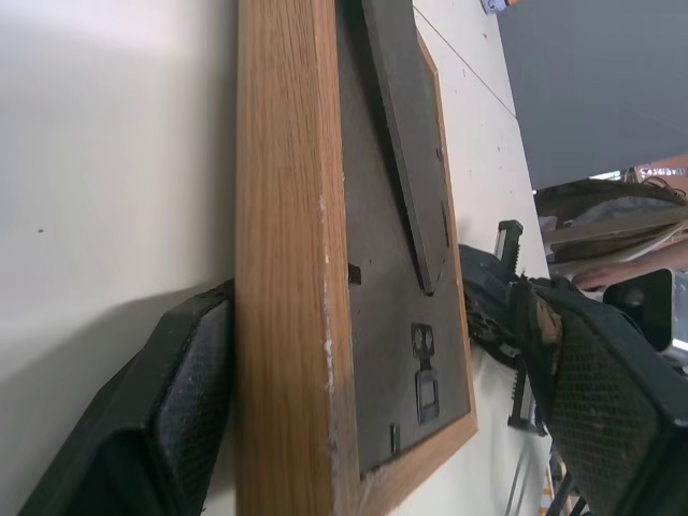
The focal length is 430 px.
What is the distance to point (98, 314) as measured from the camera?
7.9 centimetres

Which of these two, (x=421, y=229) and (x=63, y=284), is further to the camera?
(x=421, y=229)

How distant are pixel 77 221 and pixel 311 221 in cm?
4.4

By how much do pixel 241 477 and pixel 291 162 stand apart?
0.062 m

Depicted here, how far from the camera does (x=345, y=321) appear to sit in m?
0.084

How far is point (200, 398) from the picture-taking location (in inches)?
2.78

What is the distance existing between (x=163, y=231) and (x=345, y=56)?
6.5 cm

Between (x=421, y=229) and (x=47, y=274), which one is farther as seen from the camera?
(x=421, y=229)

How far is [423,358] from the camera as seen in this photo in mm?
134

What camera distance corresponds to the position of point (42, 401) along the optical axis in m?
0.070

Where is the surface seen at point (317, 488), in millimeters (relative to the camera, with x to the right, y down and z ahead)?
(-4, 38, 70)

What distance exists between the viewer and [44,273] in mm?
73

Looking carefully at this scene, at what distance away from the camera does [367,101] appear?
0.123 metres

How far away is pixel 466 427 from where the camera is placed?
165 mm

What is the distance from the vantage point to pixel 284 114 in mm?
93

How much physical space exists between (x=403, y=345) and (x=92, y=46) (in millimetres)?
103

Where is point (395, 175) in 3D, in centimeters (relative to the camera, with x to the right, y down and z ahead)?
(1.7, -2.7, 13.6)

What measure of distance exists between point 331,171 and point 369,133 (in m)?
0.037

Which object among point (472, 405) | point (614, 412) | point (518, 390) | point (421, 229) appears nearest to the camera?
point (614, 412)

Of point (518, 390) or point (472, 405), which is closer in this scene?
point (472, 405)

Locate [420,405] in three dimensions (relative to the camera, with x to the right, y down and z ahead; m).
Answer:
(0.023, 0.043, 0.124)

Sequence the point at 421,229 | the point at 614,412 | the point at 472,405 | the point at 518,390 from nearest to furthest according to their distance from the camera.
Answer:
the point at 614,412 → the point at 421,229 → the point at 472,405 → the point at 518,390
